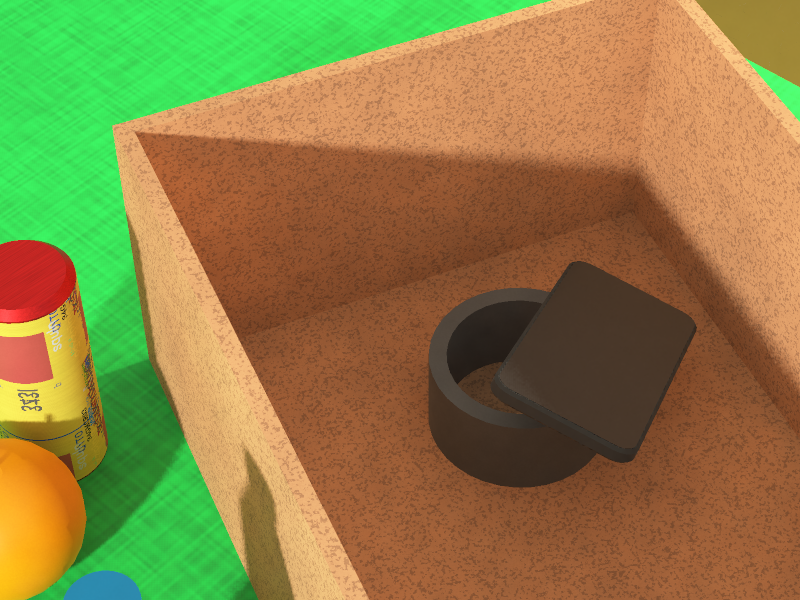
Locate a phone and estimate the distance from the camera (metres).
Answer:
(596, 361), 0.921 metres

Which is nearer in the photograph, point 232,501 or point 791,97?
point 232,501

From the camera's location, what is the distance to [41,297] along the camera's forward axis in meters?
0.87

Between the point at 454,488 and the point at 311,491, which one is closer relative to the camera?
the point at 311,491

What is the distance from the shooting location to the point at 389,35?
120.7 centimetres

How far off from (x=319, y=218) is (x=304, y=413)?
10.3cm

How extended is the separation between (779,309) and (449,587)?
219 millimetres

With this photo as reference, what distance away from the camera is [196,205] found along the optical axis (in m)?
0.95

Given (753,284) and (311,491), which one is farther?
(753,284)

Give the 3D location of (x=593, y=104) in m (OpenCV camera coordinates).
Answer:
(0.104, -0.105, 1.015)

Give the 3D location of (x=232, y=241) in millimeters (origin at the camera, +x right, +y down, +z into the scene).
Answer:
(-86, -30, 974)

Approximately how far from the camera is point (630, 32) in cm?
98.8

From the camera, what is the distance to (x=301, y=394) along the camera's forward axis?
1.00 m

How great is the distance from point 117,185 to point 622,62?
31.2cm

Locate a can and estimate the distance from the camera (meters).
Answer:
[48,358], 0.891 meters

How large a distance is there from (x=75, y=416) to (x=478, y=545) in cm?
20.9

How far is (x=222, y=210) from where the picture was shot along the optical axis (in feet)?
3.13

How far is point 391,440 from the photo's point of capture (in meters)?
0.98

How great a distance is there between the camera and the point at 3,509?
87.1 centimetres
